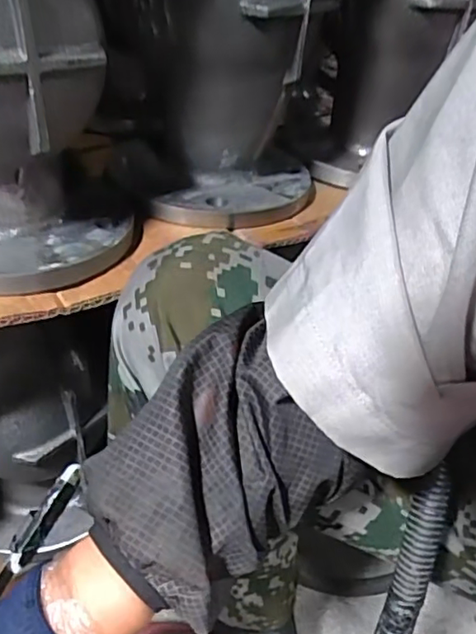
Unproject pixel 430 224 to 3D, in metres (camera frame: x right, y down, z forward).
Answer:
(0.072, -0.034, 0.219)

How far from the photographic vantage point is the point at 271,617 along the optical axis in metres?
0.471

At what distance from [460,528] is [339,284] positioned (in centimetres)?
21.0

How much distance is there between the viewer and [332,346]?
9.26 inches

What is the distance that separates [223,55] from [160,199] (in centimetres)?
11.2

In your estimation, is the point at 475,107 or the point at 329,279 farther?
the point at 329,279

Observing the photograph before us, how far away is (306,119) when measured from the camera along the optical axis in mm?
670

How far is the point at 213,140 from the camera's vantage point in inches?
18.26

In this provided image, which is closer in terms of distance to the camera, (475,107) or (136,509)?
(475,107)

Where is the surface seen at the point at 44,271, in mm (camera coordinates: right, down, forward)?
(-119, -26, 373)

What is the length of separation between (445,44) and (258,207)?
206mm

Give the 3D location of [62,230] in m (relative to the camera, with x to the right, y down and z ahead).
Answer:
(-0.119, -0.057, 0.412)

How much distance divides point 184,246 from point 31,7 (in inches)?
5.33

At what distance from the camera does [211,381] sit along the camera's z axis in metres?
0.271

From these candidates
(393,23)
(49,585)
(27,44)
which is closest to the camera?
(49,585)

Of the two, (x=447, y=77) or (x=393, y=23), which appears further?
(x=393, y=23)

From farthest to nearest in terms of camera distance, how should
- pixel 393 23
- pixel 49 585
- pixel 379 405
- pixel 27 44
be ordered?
pixel 393 23 → pixel 27 44 → pixel 49 585 → pixel 379 405

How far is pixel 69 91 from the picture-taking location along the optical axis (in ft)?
1.172

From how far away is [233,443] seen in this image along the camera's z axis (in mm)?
257

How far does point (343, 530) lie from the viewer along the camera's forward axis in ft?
1.200

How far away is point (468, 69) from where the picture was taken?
0.682 feet

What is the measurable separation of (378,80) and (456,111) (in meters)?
0.346

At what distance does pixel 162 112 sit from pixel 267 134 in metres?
0.158
